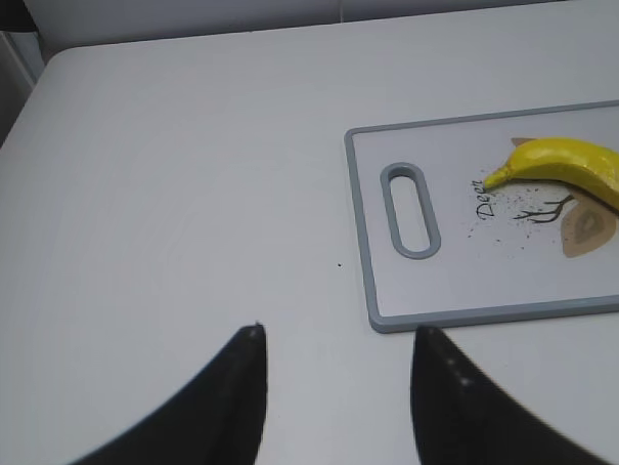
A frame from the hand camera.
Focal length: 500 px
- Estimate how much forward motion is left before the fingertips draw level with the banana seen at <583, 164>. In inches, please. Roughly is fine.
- Still 11 inches.
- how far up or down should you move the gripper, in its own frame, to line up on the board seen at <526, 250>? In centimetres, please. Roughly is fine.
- The TCP, moving up or down in the gripper frame to center on the board seen at <526, 250>, needs to go 8 centimetres down.
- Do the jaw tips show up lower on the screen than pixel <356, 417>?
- No.
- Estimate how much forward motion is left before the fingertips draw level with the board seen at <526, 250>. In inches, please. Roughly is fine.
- Still 10 inches.
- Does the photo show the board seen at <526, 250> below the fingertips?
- No.
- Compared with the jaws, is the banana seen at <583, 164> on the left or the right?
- I'm going with right.
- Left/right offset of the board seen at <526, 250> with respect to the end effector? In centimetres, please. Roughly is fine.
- 15 centimetres to the right to line up with the board seen at <526, 250>.
